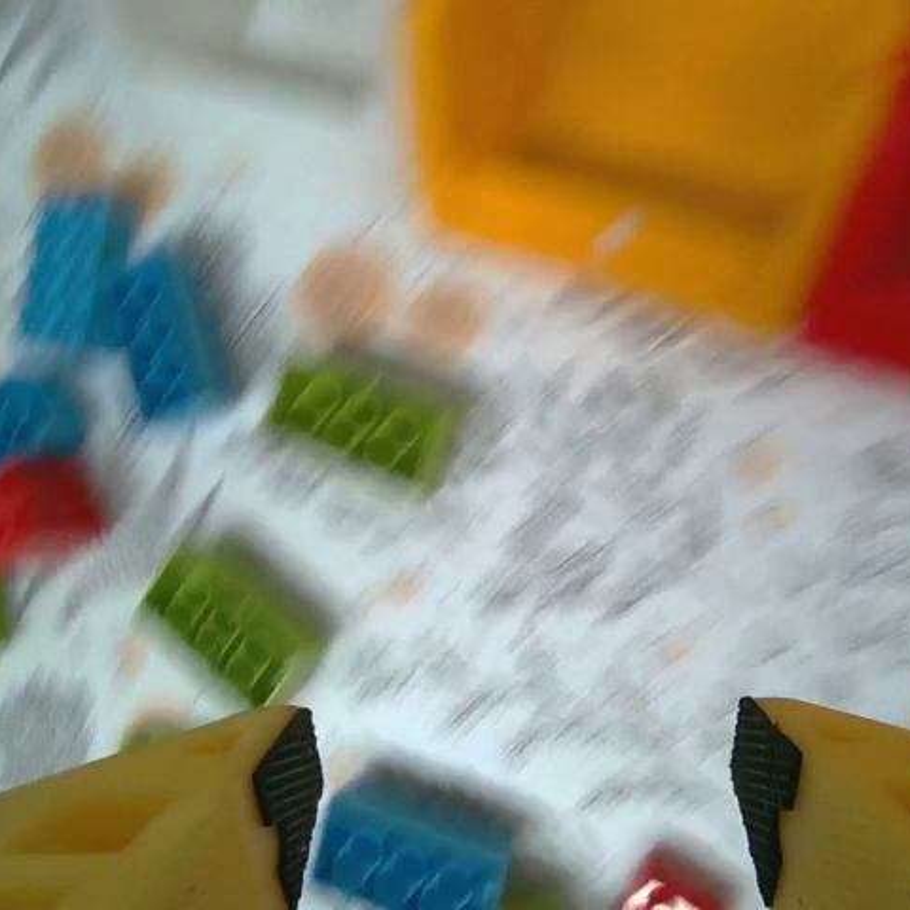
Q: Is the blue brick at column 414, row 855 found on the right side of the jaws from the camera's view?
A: no
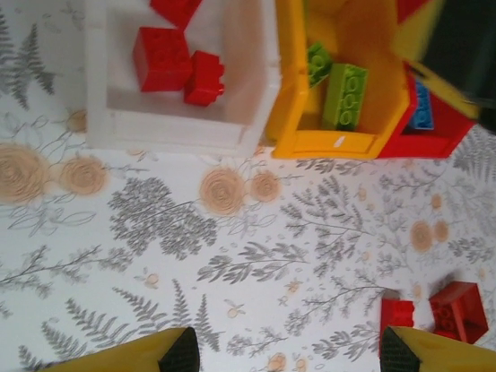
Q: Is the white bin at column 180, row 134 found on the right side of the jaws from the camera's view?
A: no
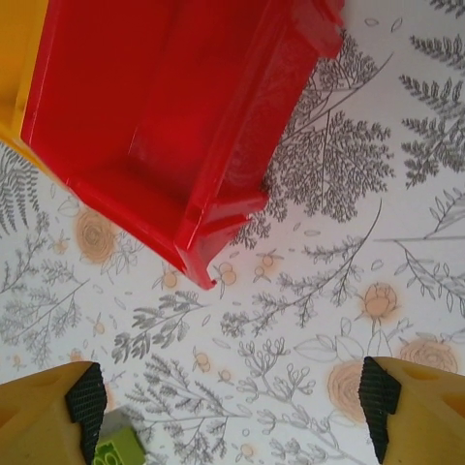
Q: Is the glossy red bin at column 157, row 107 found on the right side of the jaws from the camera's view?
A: no
